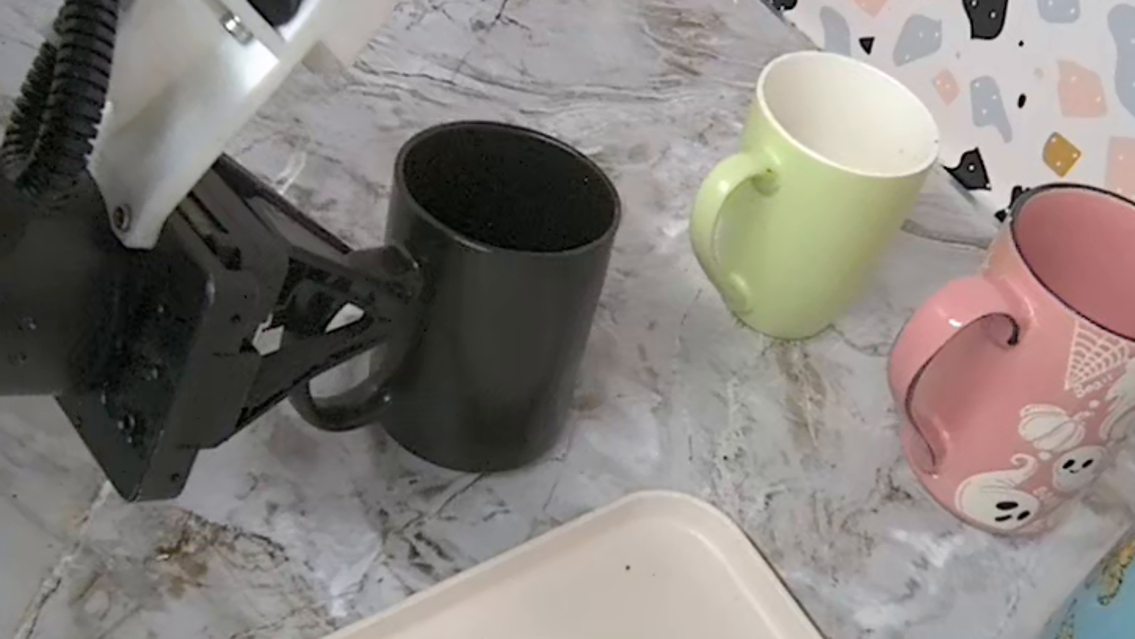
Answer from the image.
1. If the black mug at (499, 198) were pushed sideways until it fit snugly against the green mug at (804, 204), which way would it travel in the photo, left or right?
Right
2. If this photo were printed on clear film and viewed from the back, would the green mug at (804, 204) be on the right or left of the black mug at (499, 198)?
Left
